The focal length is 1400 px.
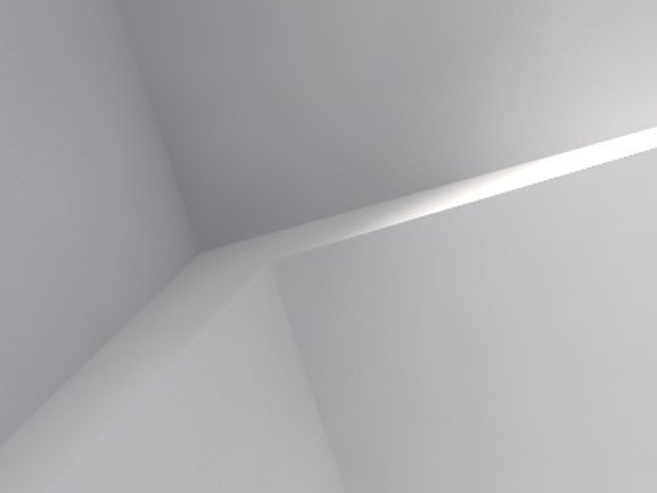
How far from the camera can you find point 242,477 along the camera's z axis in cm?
233

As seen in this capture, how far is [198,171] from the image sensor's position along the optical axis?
296cm

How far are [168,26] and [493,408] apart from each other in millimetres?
1019

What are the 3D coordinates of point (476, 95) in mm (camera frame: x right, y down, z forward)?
(298, -304, 2804)

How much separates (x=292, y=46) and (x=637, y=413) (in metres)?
1.00

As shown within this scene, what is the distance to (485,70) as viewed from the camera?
2.79 meters

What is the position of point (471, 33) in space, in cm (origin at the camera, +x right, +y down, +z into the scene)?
(29, -42, 277)

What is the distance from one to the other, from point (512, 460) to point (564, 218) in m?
0.49

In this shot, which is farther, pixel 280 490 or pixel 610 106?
pixel 610 106

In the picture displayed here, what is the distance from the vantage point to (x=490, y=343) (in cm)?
269

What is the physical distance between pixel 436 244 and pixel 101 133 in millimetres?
666

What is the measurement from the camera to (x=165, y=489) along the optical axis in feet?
6.77

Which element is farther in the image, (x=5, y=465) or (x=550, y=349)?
(x=550, y=349)

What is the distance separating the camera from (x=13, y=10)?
2.42 metres

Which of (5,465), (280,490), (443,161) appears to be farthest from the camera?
(443,161)

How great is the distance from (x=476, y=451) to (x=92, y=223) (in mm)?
859

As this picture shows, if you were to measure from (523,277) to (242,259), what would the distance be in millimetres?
555

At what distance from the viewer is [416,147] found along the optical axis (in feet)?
9.36

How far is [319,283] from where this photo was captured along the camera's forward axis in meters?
2.69

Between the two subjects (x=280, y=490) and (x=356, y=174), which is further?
(x=356, y=174)

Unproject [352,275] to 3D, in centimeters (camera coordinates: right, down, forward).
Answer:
(5, 5, 268)

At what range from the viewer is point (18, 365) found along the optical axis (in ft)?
7.01

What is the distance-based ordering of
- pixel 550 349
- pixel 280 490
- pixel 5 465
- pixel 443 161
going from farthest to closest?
pixel 443 161 > pixel 550 349 > pixel 280 490 > pixel 5 465
